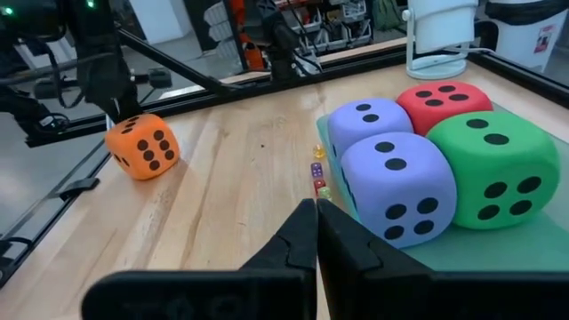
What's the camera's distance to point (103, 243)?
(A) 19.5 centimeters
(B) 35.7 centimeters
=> B
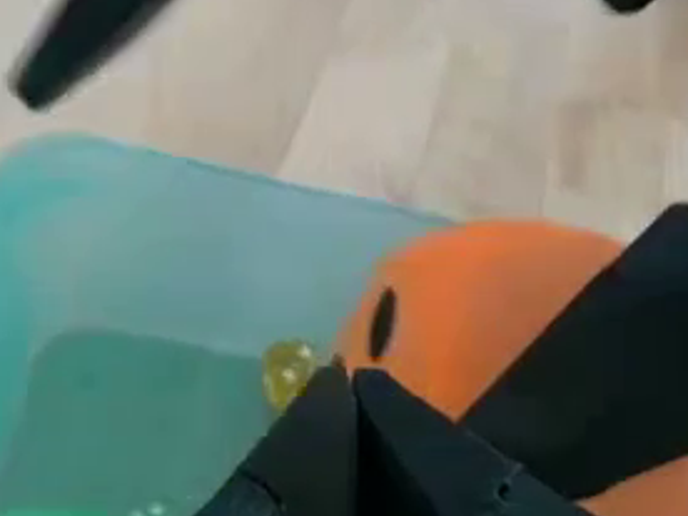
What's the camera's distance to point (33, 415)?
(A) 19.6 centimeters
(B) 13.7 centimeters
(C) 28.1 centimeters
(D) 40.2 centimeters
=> A
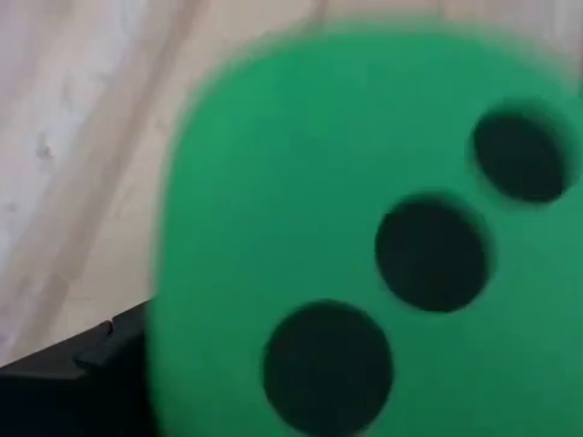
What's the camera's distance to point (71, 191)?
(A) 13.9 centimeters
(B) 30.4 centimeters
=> A
